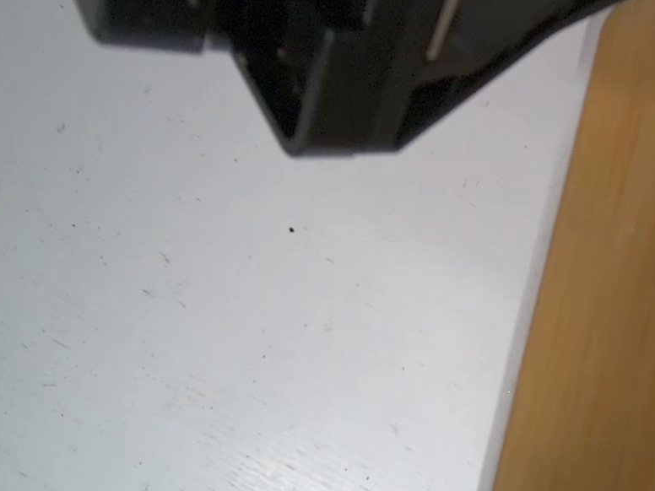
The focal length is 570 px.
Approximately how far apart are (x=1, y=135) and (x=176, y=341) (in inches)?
4.98

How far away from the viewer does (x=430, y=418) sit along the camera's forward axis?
0.22 meters

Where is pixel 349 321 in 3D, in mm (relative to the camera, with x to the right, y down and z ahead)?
(10, 30, 240)

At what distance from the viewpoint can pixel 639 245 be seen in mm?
116

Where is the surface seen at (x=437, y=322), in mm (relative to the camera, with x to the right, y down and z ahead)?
(44, 29, 224)

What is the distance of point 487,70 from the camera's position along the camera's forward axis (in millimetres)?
91

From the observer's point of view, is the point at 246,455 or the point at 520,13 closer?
the point at 520,13

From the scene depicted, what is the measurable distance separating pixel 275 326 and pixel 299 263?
0.03 meters

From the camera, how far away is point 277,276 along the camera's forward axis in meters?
0.26

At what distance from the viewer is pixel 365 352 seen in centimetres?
23.5

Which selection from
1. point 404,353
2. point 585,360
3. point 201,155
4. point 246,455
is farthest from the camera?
point 201,155

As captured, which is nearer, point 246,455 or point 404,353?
point 404,353

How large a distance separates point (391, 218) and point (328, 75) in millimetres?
163

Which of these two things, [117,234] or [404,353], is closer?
[404,353]

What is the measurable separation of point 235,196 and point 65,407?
121 mm

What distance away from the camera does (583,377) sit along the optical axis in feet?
0.38

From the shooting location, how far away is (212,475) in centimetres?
25.8

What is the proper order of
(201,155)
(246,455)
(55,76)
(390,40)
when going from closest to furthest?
(390,40) < (246,455) < (201,155) < (55,76)

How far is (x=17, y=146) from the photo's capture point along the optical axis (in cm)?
31.8

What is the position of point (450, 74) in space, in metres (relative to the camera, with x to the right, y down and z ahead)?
(0.019, -0.024, 0.088)

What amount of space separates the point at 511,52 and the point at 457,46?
10 millimetres

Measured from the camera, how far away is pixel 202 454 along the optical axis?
0.26m

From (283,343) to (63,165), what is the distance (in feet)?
0.43
